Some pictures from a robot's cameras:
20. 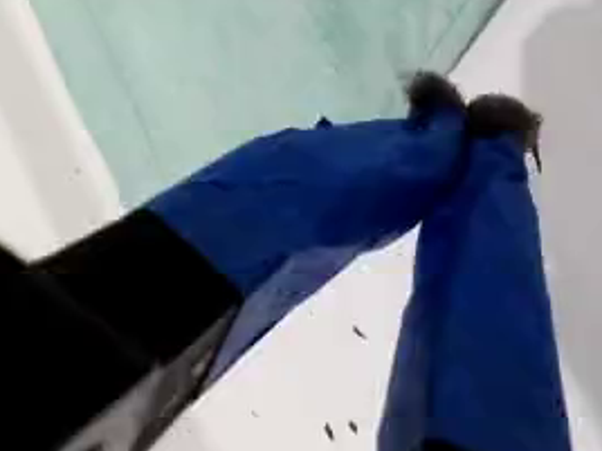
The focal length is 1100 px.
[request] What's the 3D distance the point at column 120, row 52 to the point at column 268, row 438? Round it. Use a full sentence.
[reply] The direct distance between the point at column 120, row 52 and the point at column 268, row 438 works out to 11 cm.
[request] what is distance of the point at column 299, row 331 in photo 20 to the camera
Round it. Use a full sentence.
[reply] The z-distance from the camera to the point at column 299, row 331 in photo 20 is 26 cm.
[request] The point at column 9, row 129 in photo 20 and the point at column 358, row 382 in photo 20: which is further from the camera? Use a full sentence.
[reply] As for the point at column 9, row 129 in photo 20 and the point at column 358, row 382 in photo 20, the farther away is the point at column 9, row 129 in photo 20.
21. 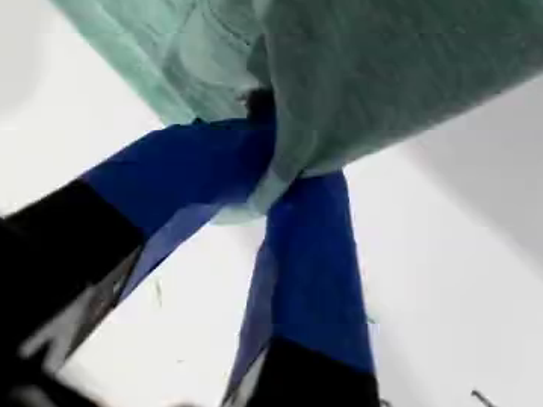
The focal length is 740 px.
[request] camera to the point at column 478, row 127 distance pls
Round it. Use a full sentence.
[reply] The camera sees the point at column 478, row 127 at a depth of 16 cm.
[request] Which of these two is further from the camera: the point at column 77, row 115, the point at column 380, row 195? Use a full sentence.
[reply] Of the two, the point at column 77, row 115 and the point at column 380, row 195, the farther is the point at column 77, row 115.
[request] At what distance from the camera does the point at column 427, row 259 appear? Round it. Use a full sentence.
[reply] The depth of the point at column 427, row 259 is 18 cm.
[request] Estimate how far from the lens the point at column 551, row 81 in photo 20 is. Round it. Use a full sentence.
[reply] The distance from the camera to the point at column 551, row 81 in photo 20 is 19 cm.
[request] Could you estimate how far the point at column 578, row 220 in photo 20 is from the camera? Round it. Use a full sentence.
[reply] By my estimate, the point at column 578, row 220 in photo 20 is 19 cm from the camera.
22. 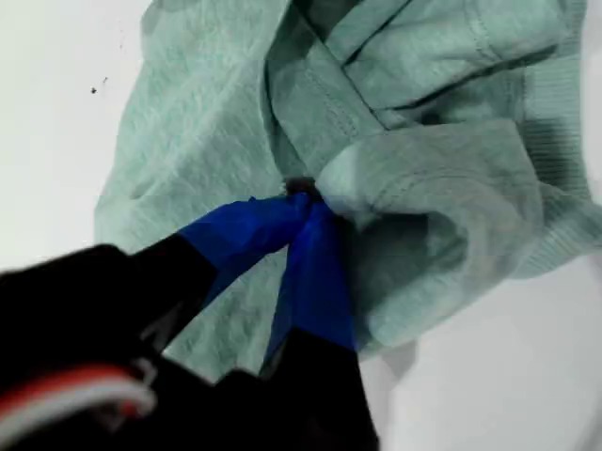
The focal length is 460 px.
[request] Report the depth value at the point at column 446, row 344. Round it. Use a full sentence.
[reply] By my estimate, the point at column 446, row 344 is 19 cm from the camera.
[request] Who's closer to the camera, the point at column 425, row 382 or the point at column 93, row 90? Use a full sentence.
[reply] The point at column 425, row 382 and the point at column 93, row 90 differ in depth, and the closer of them is the point at column 425, row 382.
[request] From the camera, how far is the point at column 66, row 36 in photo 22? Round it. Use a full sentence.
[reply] The distance from the camera to the point at column 66, row 36 in photo 22 comes out to 26 cm.
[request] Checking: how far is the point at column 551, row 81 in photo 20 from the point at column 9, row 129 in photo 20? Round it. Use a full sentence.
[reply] The distance of the point at column 551, row 81 in photo 20 from the point at column 9, row 129 in photo 20 is about 22 cm.
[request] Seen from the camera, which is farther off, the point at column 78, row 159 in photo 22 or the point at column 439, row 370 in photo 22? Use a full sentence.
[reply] Comparing the point at column 439, row 370 in photo 22 and the point at column 78, row 159 in photo 22, the more distant object is the point at column 78, row 159 in photo 22.
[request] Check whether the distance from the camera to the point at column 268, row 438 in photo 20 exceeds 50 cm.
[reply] no
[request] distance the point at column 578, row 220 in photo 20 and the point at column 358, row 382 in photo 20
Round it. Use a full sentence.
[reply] Taking depth into account, the point at column 578, row 220 in photo 20 and the point at column 358, row 382 in photo 20 are 8 cm apart.
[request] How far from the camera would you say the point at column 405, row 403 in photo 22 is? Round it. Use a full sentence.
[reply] Along the camera's viewing axis, the point at column 405, row 403 in photo 22 is 19 cm out.
